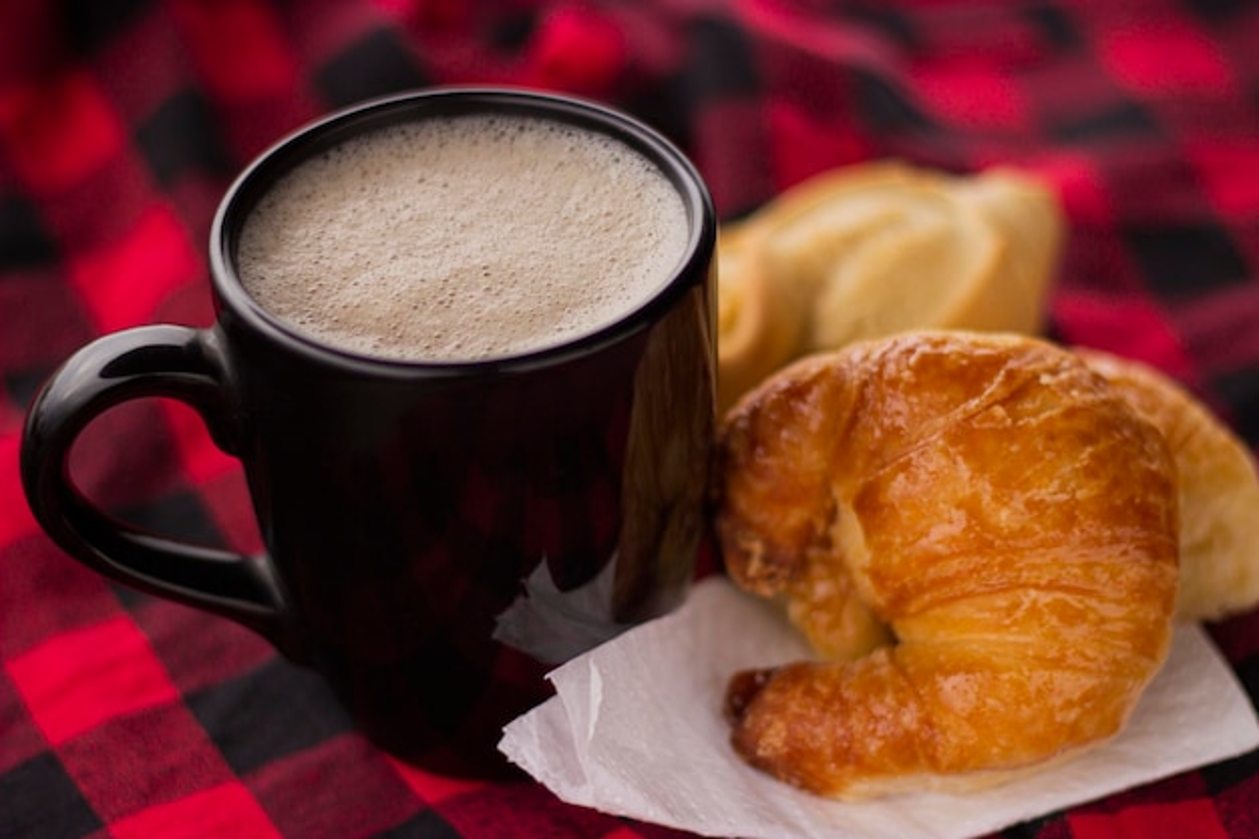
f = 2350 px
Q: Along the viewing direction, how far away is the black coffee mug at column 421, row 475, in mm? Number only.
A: 364
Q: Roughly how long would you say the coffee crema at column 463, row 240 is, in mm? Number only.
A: 75
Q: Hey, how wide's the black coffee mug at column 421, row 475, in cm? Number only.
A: 10.9
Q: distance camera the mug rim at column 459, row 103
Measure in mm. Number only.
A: 416
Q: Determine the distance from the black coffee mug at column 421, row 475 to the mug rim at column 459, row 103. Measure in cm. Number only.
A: 8.3
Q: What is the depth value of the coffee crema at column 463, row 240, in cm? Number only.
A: 38.7
